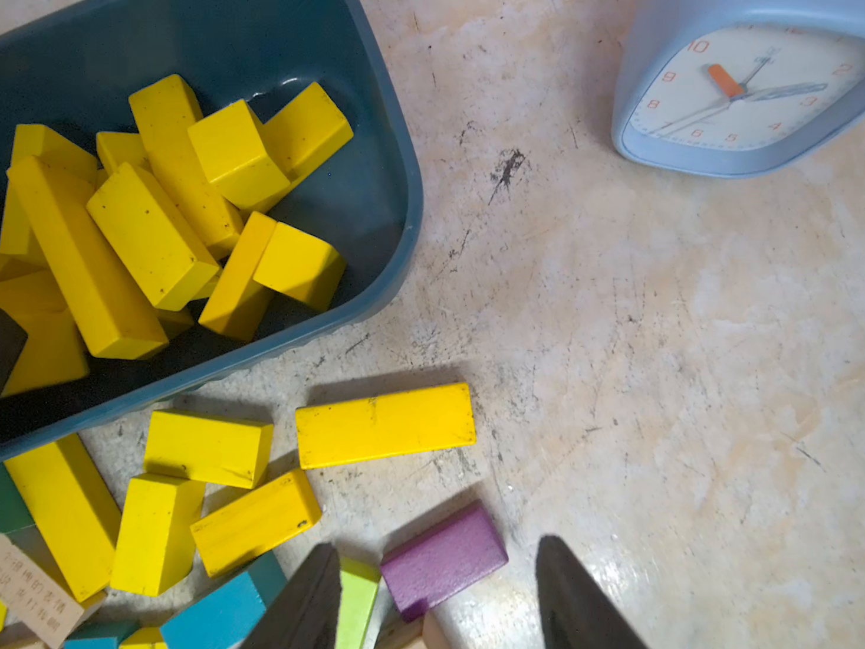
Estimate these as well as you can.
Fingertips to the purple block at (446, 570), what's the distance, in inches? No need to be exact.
4 in from the fingertips.
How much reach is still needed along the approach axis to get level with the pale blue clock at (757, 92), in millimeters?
About 136 mm, forward only.
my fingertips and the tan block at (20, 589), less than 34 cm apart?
Yes
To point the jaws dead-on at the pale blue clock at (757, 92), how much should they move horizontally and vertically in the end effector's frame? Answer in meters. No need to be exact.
Go 0.14 m to the right and 0.10 m up.
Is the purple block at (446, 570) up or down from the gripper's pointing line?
In the gripper's own frame, the vertical direction toward the purple block at (446, 570) is down.
